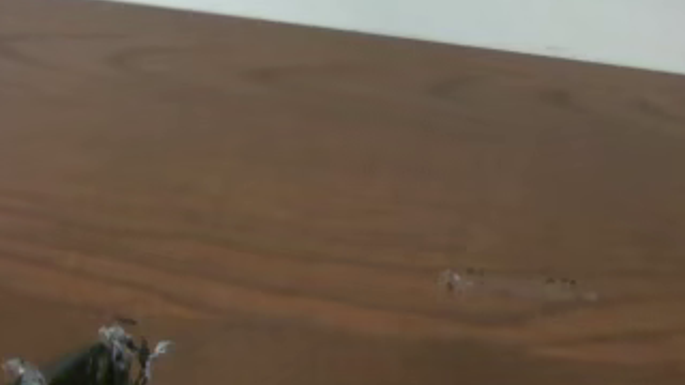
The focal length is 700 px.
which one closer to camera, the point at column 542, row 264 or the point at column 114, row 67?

point at column 542, row 264

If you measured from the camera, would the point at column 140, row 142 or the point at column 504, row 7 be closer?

point at column 140, row 142

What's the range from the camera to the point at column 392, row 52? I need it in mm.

584

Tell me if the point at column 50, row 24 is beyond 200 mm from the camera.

Yes.

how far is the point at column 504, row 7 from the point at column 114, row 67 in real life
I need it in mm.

312

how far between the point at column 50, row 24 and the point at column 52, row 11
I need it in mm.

26

